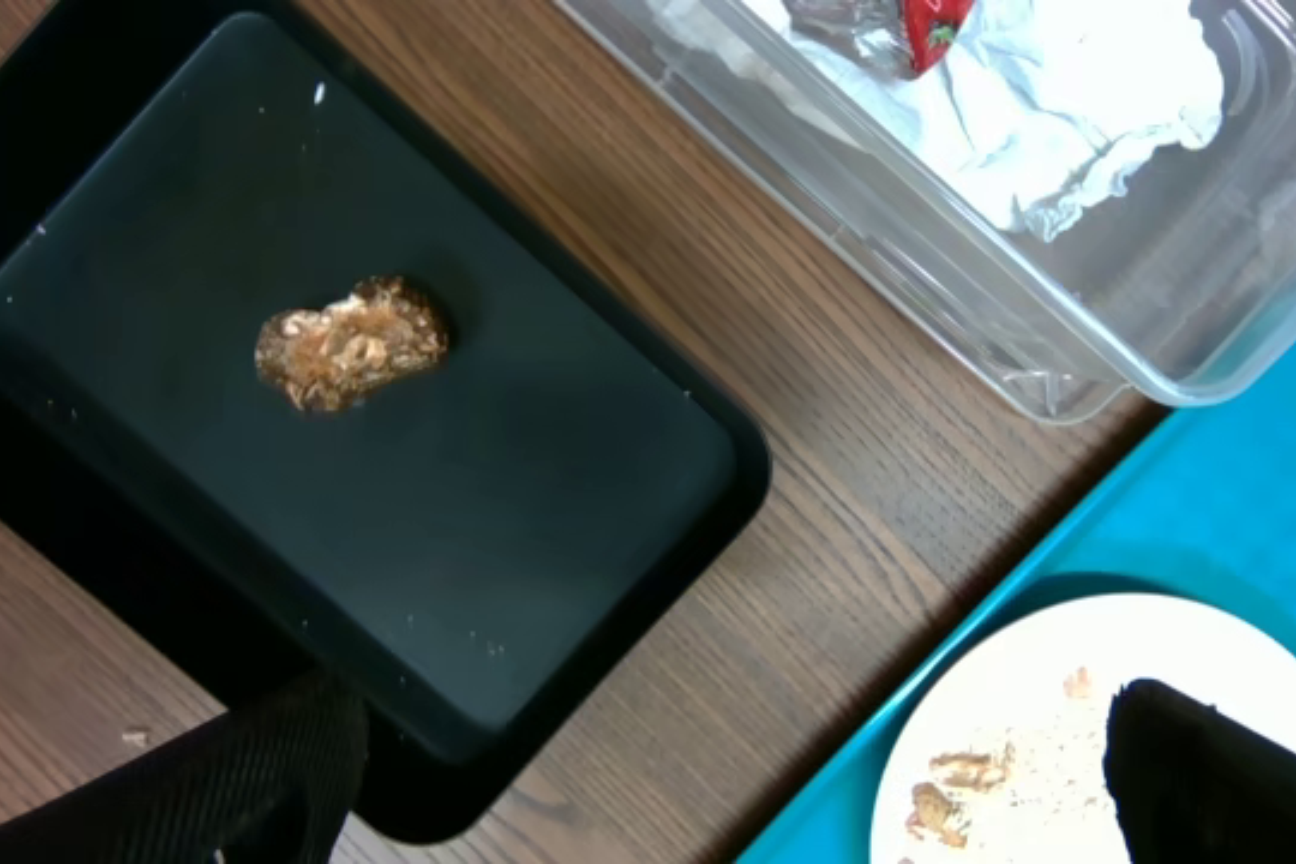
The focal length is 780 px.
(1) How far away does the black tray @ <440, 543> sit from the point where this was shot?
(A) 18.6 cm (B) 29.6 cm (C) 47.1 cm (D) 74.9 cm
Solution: B
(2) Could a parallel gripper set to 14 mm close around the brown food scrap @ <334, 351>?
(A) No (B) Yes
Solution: A
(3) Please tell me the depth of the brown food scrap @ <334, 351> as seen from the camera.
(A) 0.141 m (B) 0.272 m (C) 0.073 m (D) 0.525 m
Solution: B
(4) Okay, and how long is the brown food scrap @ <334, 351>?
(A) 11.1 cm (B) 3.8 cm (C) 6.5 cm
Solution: C
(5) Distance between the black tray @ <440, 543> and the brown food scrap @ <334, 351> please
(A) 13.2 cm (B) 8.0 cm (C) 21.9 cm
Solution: B
